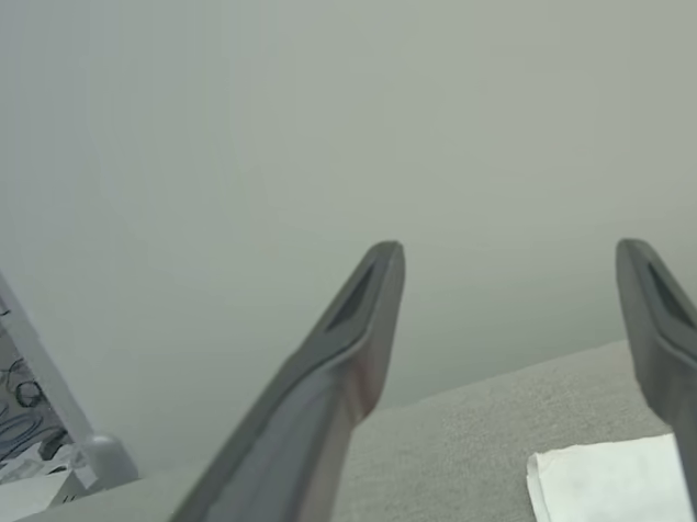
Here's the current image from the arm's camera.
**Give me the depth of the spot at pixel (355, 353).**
approximately 8.0cm

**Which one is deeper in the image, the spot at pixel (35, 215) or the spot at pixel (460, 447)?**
the spot at pixel (35, 215)

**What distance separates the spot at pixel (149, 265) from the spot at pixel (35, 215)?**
approximately 11.5cm

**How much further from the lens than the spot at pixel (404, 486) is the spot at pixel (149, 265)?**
approximately 28.6cm

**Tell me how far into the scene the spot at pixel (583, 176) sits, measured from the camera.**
approximately 54.0cm

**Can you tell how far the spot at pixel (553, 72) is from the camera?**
approximately 49.6cm

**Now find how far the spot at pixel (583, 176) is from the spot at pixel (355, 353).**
approximately 53.5cm

